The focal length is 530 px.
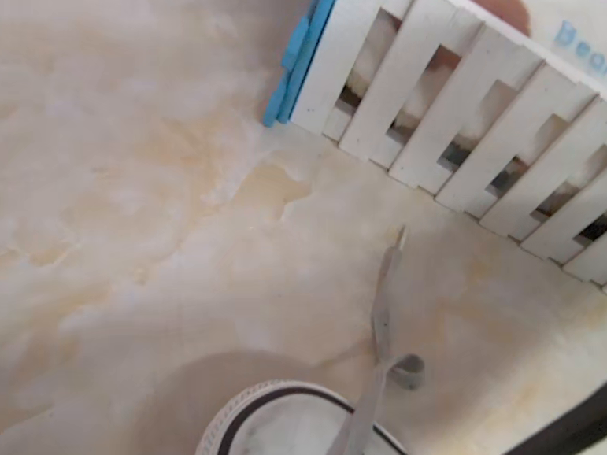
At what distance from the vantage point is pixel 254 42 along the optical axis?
33.4 centimetres

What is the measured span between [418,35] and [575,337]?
183 mm

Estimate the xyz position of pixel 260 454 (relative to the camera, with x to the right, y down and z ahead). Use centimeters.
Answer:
(-1.3, 7.0, 17.0)

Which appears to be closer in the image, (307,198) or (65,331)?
(65,331)

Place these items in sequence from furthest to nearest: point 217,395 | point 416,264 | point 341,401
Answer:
point 416,264 > point 217,395 > point 341,401

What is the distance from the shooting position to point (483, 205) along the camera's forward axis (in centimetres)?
30.7

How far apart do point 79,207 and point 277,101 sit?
109 millimetres

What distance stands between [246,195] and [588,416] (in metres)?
0.181

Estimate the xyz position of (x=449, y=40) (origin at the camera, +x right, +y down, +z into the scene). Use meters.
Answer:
(0.069, -0.080, 0.247)

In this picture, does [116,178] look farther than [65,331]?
Yes

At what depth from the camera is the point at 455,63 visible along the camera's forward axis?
10.15 inches

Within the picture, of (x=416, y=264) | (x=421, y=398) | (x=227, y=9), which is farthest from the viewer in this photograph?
(x=227, y=9)

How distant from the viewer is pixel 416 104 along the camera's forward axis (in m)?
0.277

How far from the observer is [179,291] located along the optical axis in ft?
0.764

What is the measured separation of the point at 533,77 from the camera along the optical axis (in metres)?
0.245

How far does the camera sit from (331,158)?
0.304m

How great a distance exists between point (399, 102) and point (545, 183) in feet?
0.295

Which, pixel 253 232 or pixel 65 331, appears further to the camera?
pixel 253 232

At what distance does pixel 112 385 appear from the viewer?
0.670 feet

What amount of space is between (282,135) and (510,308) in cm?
15.7

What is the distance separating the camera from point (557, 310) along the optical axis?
298 mm

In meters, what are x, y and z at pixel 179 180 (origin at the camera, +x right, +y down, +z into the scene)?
(-0.056, -0.019, 0.264)

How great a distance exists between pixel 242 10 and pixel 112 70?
0.098 meters
